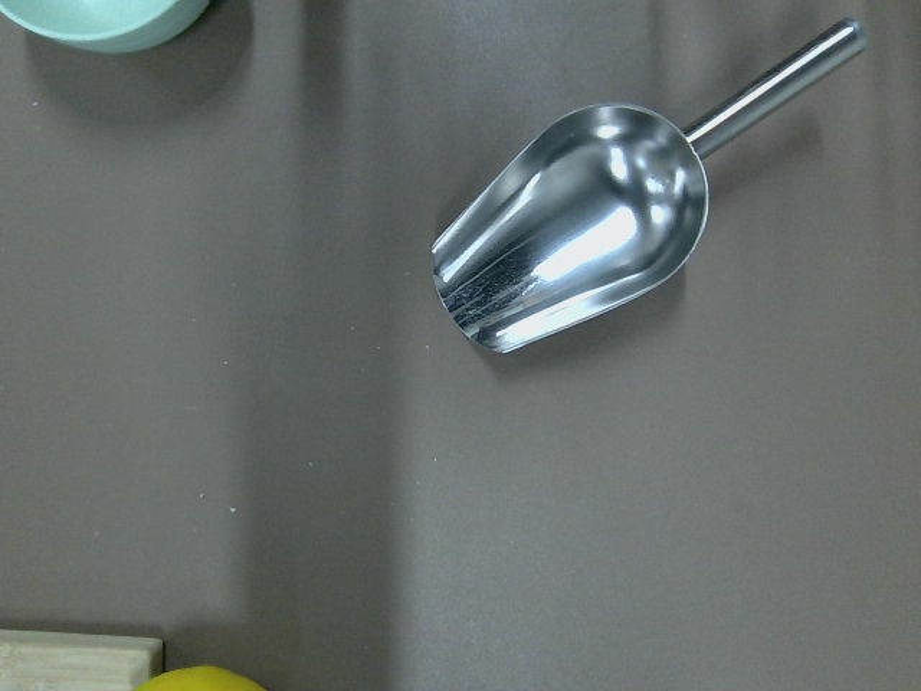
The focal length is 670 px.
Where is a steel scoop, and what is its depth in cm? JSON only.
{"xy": [576, 232], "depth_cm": 34.0}
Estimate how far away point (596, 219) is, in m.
0.34
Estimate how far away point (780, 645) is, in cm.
35.8
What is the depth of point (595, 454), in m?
0.36
